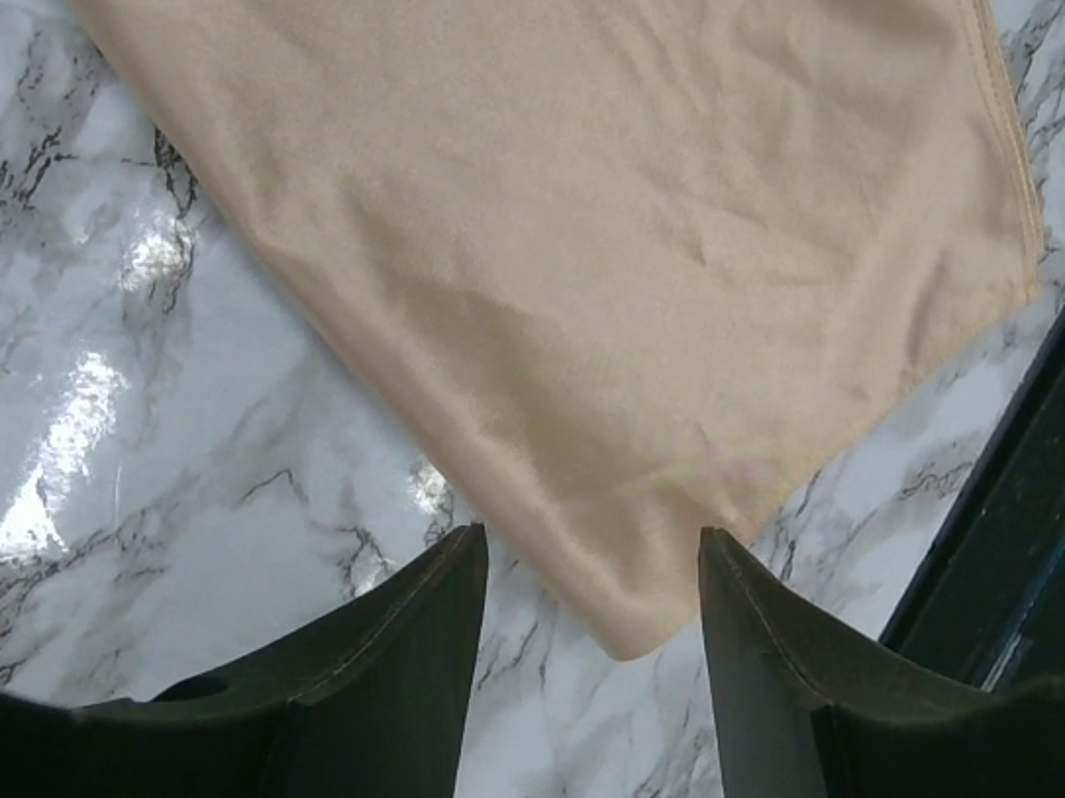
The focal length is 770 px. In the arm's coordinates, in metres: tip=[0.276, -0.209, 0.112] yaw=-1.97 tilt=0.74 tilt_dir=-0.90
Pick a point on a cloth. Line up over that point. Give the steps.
Cloth: at (642, 232)
Spot straight below the gripper: (479, 444)
Error right in the picture ≈ 0.054 m
Error up in the picture ≈ 0.063 m
Picture right, in the arm's axes = (cos(yaw), sin(yaw)) = (cos(-1.97), sin(-1.97)) = (-0.389, -0.921)
Picture up, in the arm's axes = (-sin(yaw), cos(yaw)) = (0.921, -0.389)
Move = error right × picture right + error up × picture up = 0.054 × (-0.389, -0.921) + 0.063 × (0.921, -0.389) = (0.037, -0.074) m
New position = tip + move = (0.276, -0.209) + (0.037, -0.074) = (0.313, -0.283) m
Distance to move = √(0.037² + (-0.074)²) = 0.083 m
Lined up to begin with (within 0.02 m)? 0.083 ≥ 0.02, so no
